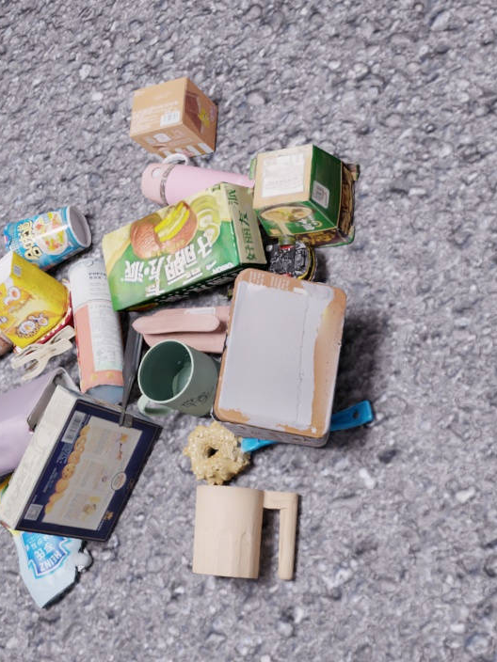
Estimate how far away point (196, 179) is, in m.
1.192
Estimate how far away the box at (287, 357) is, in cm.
100.1
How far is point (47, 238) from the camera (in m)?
1.296
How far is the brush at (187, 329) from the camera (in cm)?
116.9
